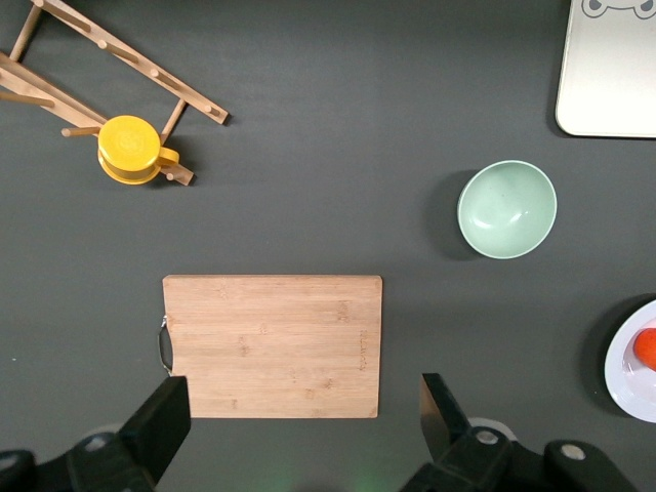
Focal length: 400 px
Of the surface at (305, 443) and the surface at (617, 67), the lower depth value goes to the surface at (617, 67).
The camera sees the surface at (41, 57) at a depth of fifty-four centimetres.
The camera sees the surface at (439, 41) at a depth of fifty-four centimetres.
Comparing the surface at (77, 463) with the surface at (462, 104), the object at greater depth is the surface at (462, 104).
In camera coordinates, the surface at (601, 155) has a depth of fifty-seven centimetres.
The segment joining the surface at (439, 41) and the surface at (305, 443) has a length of sixty-six centimetres.
